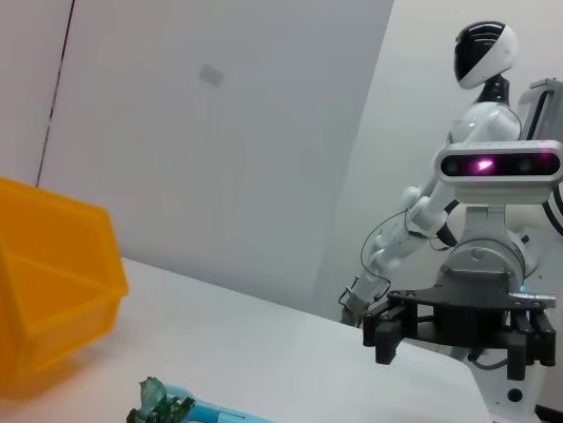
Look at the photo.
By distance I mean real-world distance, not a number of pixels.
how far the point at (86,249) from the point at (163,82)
About 0.375 meters.
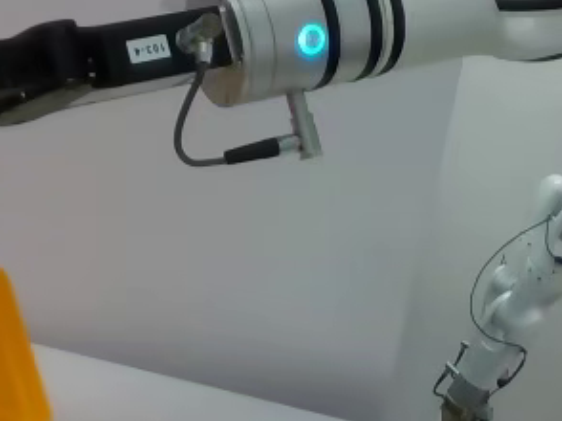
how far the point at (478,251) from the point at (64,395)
About 1.674 meters.
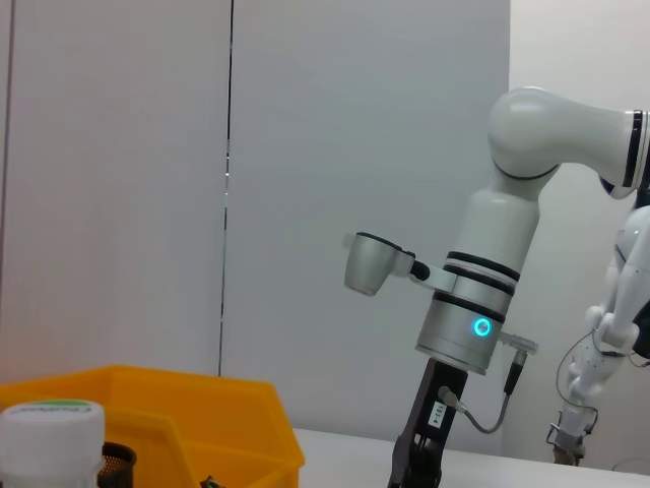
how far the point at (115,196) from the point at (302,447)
About 0.382 meters.
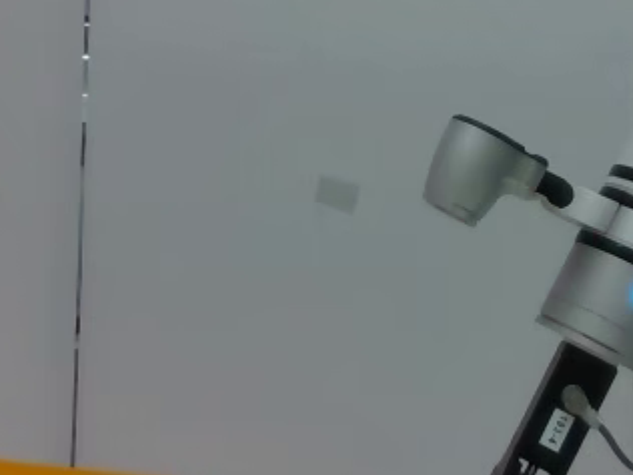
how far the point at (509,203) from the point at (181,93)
About 0.253 meters.
